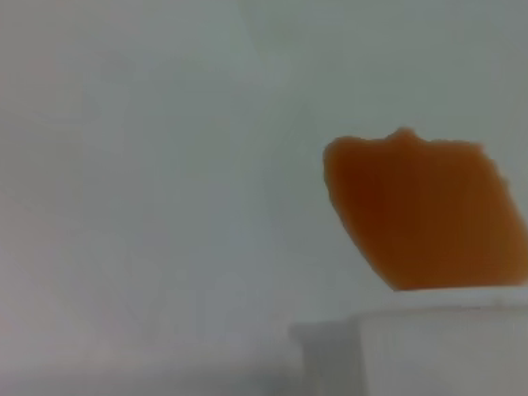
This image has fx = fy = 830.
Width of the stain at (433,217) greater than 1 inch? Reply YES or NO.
YES
